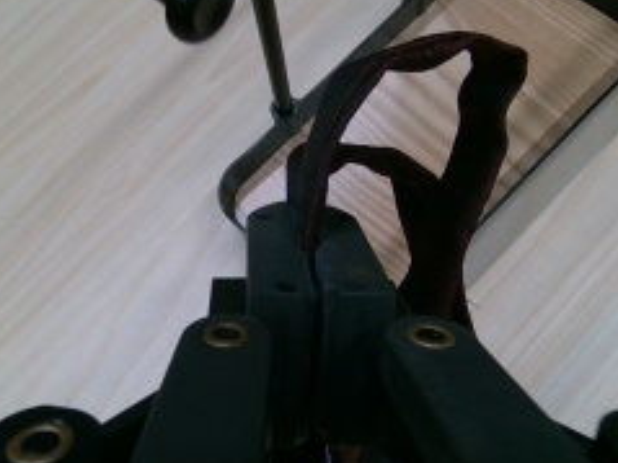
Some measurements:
Distance of the point at (252,84) from the lens?
=> It's about 12.0 inches away.
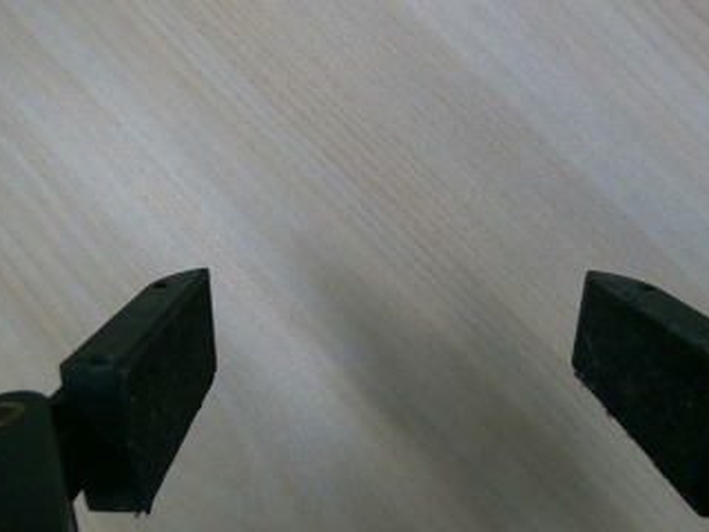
Distance of the point at (242,357) from the lens?
=> It's about 5.4 inches away.
